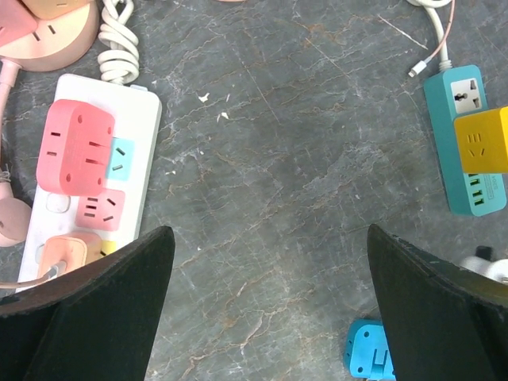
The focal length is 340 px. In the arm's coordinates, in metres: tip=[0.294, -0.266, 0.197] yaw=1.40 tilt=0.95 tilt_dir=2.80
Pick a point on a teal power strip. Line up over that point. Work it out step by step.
Teal power strip: at (454, 89)
Where the gripper would land: (225, 220)
Offset right in the image ≈ 0.234 m
Offset up in the image ≈ 0.134 m
Image right, in the arm's axes = (cos(yaw), sin(yaw)) = (cos(1.40), sin(1.40)) = (0.170, 0.985)
Image up, in the arm's axes = (-sin(yaw), cos(yaw)) = (-0.985, 0.170)
Move = offset right × image right + offset up × image up = 0.234 × (0.170, 0.985) + 0.134 × (-0.985, 0.170) = (-0.092, 0.253) m
Target = tip + move = (0.294, -0.266) + (-0.092, 0.253) = (0.202, -0.013) m
Length of the move = √((-0.092)² + 0.253²) = 0.269 m
Already lined up (within 0.02 m)? 0.269 ≥ 0.02, so no
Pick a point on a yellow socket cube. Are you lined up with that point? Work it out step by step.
Yellow socket cube: at (507, 135)
Where the gripper would land: (225, 220)
Offset right in the image ≈ 0.236 m
Offset up in the image ≈ 0.073 m
Image right, in the arm's axes = (cos(yaw), sin(yaw)) = (cos(1.40), sin(1.40)) = (0.170, 0.985)
Image up, in the arm's axes = (-sin(yaw), cos(yaw)) = (-0.985, 0.170)
Move = offset right × image right + offset up × image up = 0.236 × (0.170, 0.985) + 0.073 × (-0.985, 0.170) = (-0.032, 0.245) m
Target = tip + move = (0.294, -0.266) + (-0.032, 0.245) = (0.262, -0.021) m
Length of the move = √((-0.032)² + 0.245²) = 0.247 m
Lined up (within 0.02 m)? 0.247 ≥ 0.02, so no
